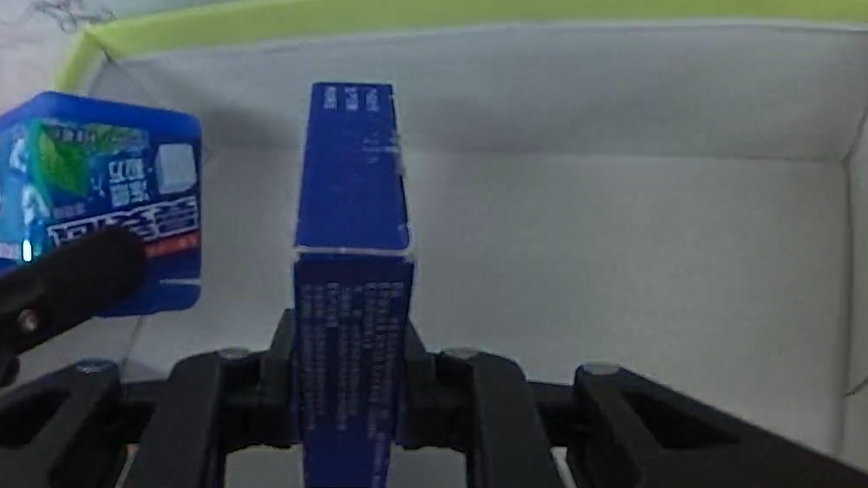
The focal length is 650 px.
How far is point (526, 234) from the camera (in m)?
0.24
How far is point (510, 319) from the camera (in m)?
0.22
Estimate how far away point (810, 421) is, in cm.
15.7
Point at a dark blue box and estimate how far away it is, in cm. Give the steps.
Pixel: (351, 274)
Opposite edges: (295, 292), (411, 292)
Apparent size = 411 − 295 = 116 px
True size ≈ 1.6 cm
Distance from the camera = focal length × true size ÷ apparent size = 650 × 1.6 ÷ 116 = 9.0 cm
